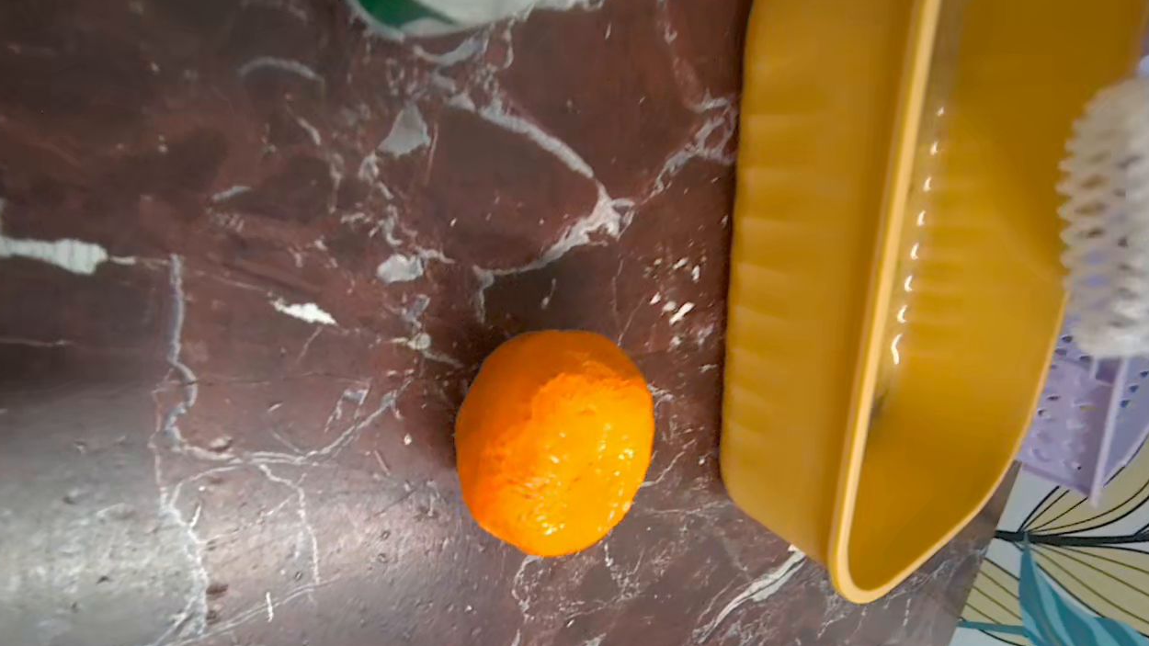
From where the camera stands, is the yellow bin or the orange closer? the orange
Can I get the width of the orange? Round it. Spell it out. six centimetres
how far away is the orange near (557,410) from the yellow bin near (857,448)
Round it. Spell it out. eleven centimetres
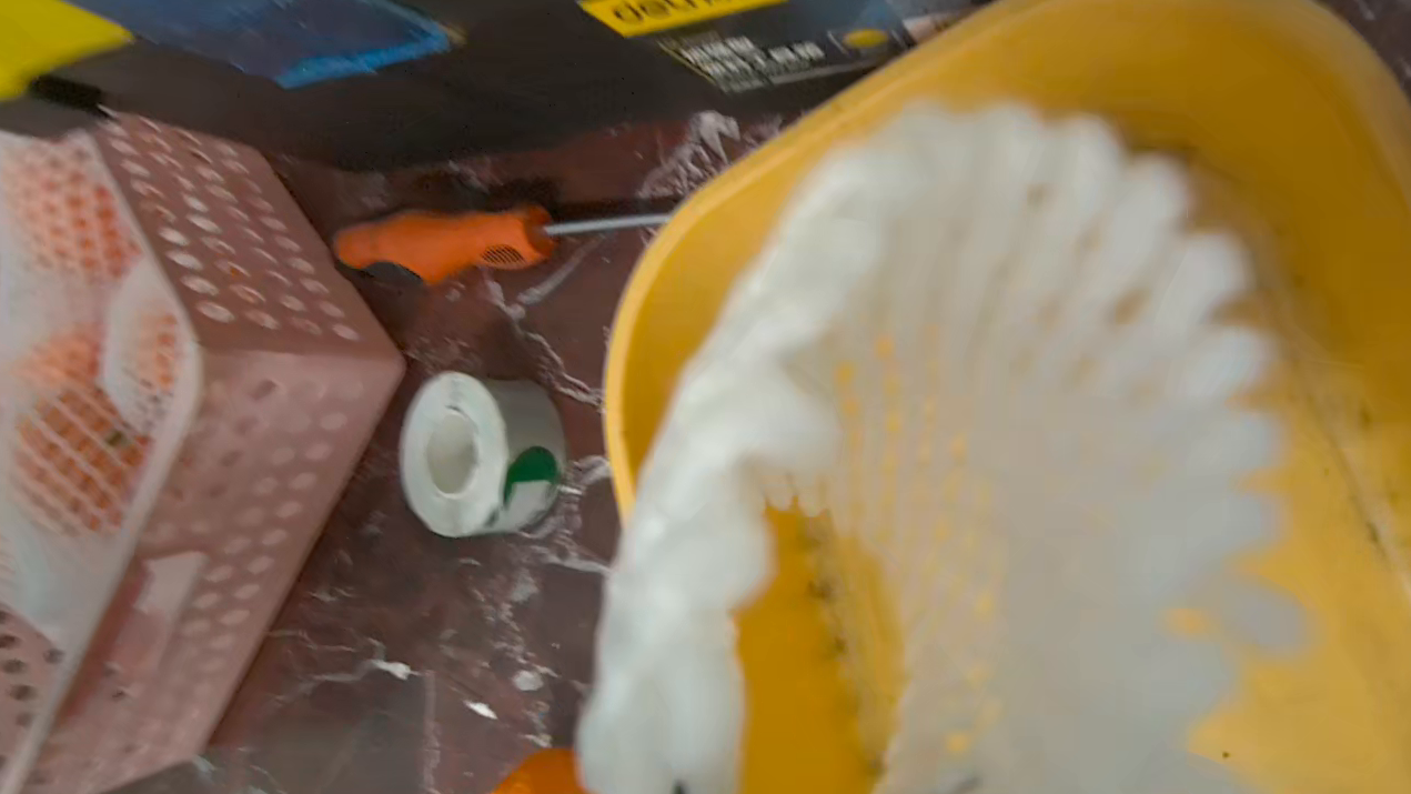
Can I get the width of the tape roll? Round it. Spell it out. six centimetres
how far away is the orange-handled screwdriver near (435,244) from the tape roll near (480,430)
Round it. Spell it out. seven centimetres
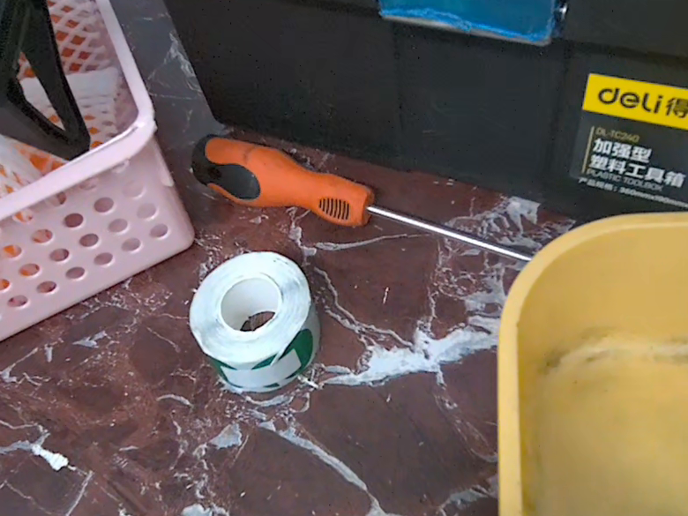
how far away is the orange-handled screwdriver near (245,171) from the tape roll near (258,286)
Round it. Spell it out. seven centimetres
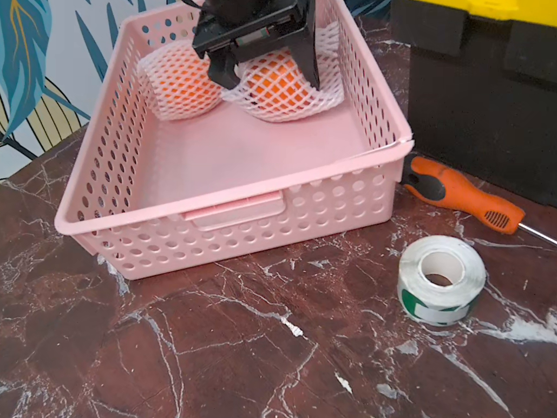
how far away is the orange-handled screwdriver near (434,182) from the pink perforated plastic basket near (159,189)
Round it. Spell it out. twenty-seven centimetres
